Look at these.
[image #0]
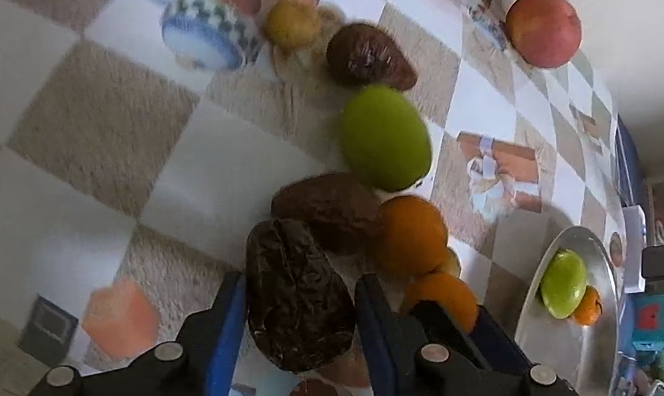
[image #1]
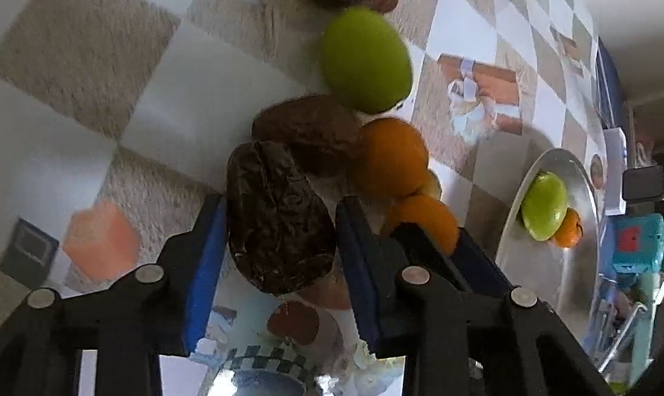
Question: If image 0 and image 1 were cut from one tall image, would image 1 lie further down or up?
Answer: Down.

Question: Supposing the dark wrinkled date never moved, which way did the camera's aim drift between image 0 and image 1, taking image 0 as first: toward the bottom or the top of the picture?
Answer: The bottom.

